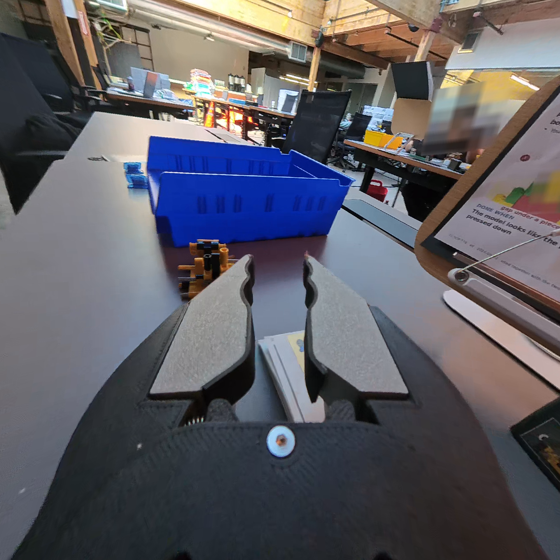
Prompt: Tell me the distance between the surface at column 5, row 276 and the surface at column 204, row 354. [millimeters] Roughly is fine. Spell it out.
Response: three hundred one millimetres

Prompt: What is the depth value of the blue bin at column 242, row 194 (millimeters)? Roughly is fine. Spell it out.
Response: three hundred eight millimetres

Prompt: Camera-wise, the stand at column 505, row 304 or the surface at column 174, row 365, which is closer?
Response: the surface at column 174, row 365

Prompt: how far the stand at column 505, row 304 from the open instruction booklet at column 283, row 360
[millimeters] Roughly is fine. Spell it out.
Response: two hundred two millimetres

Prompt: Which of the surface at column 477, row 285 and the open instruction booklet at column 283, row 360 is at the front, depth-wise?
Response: the open instruction booklet at column 283, row 360

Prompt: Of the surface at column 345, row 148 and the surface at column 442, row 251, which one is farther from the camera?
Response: the surface at column 345, row 148

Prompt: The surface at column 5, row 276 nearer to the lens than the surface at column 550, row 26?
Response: yes

